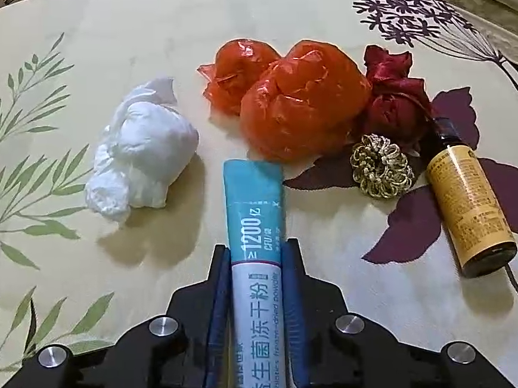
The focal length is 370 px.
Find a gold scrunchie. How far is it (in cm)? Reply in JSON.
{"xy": [382, 165], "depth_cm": 14.1}
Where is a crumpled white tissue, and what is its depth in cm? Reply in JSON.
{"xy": [143, 153], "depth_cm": 12.7}
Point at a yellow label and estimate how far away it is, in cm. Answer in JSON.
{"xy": [471, 207], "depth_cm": 12.2}
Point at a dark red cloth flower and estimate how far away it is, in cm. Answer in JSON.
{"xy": [394, 90], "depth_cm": 15.1}
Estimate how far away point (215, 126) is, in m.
0.176
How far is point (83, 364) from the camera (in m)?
0.068
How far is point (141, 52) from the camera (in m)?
0.221
